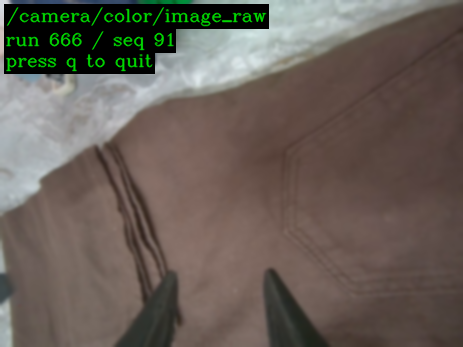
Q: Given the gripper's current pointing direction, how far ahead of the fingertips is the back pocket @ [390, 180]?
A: About 4.6 centimeters
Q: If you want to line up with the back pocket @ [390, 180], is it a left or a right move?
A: Right
